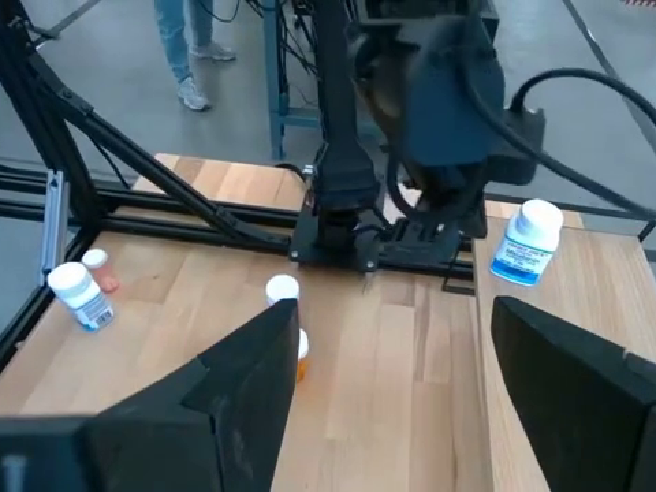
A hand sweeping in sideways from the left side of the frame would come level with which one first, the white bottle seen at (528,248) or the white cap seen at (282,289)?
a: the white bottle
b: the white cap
b: the white cap
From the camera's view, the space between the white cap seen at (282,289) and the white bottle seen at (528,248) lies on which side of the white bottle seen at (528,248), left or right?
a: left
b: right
a: left
